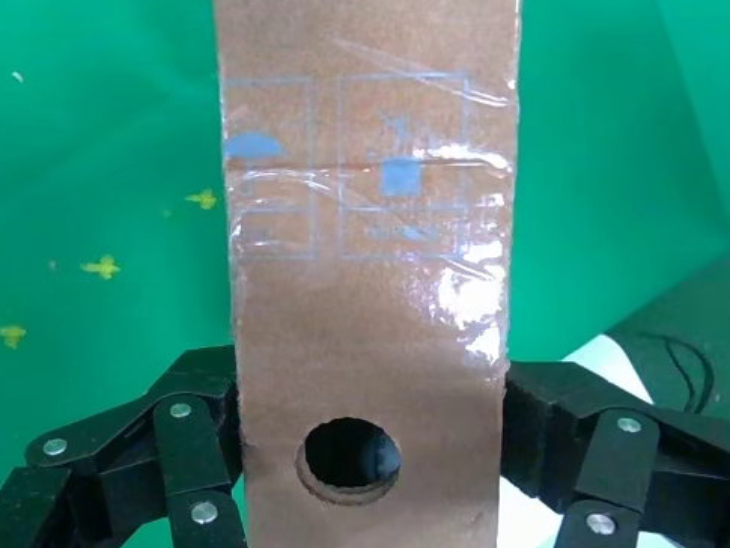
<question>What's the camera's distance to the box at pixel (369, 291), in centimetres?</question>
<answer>About 12.6 cm.</answer>
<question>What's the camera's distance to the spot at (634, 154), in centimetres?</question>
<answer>About 41.7 cm.</answer>
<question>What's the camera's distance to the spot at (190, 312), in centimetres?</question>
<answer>About 35.1 cm.</answer>
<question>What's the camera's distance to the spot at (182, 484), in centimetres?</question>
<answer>About 9.9 cm.</answer>
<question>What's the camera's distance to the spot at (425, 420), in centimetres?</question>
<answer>About 13.0 cm.</answer>
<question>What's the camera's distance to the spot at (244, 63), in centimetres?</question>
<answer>About 11.9 cm.</answer>
